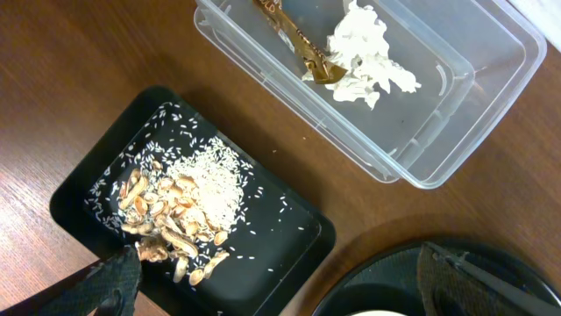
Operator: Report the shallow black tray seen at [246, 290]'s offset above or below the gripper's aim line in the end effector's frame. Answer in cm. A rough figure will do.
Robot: Go 22 centimetres down.
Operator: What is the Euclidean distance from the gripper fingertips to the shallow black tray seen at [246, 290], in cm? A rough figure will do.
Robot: Close to 28 centimetres.
